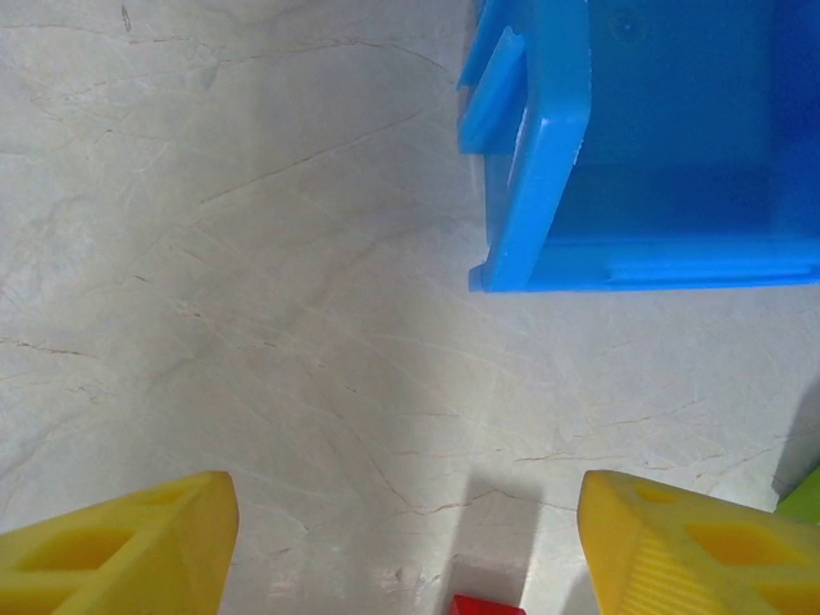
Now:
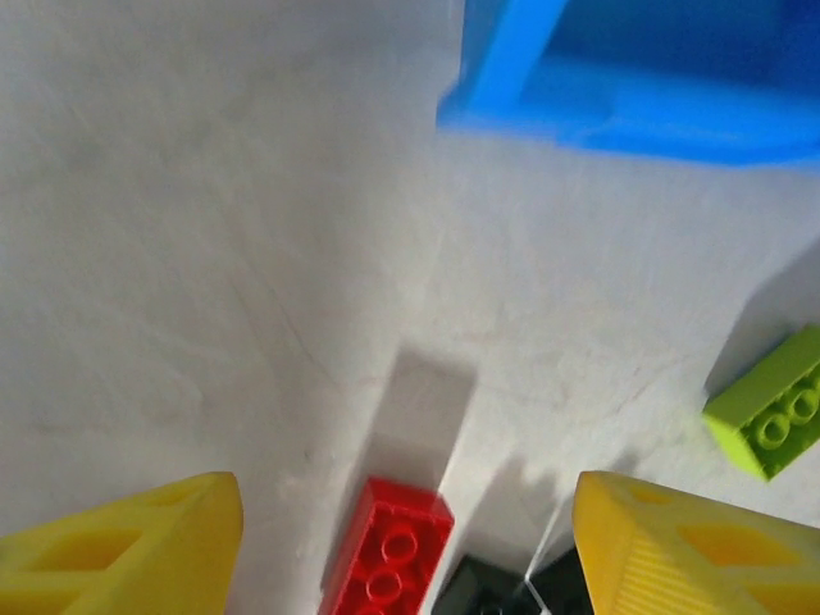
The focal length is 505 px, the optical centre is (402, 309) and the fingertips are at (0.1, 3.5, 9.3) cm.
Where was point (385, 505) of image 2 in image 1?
out of view
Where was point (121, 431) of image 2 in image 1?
[245, 564]
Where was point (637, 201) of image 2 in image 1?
[670, 322]
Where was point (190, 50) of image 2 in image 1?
[281, 257]
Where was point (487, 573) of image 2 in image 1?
out of view
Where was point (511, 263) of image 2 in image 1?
[560, 390]
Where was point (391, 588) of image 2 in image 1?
out of view
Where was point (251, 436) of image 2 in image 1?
[350, 562]
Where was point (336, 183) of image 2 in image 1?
[401, 343]
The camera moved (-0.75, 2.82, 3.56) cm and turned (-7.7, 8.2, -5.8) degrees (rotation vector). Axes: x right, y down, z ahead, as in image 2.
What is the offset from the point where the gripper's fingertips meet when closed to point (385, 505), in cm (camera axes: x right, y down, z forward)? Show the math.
Same point in image 1: out of view, so can't triangulate
Depth by eye ≈ 17.6 cm
Right of the camera = (x - centre x) * depth / focal length = (385 - 402) * 17.6 / 505 = -0.6 cm
Down from the camera = (y - centre y) * depth / focal length = (505 - 309) * 17.6 / 505 = 6.8 cm
Offset = (right, down, depth) - fingertips = (-0.6, 6.8, 17.6) - (0.1, 3.5, 9.3) = (-0.7, 3.3, 8.3) cm
Would the fingertips close on that exact spot? no
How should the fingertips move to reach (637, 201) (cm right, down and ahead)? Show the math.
Same point in image 1: (670, 322)
Lens distortion: small
Without the rotation = (670, 322) rotated by (7.7, -8.2, 5.8) degrees = (585, 277)
Shift in y = 277 - 201 = 76 px
Pixels from centre = 277 - 309 = -32 px
Depth = (focal length * move down - pixels from centre * move ahead) / shift = (505 * 2.82 - (-32) * 3.56) / 76 = (1424.1 - (-113.92)) / 76 = 1538.02 / 76 = 20.2 cm
Right of the camera = (x - centre x) * depth / focal length = (637 - 402) * 20.2 / 505 = 9.4 cm
Down from the camera = (y - centre y) * depth / focal length = (201 - 309) * 20.2 / 505 = -4.3 cm
Offset = (right, down, depth) - fingertips = (9.4, -4.3, 20.2) - (0.1, 3.5, 9.3) = (9.3, -7.8, 10.9) cm
Would the fingertips close on that exact spot? no
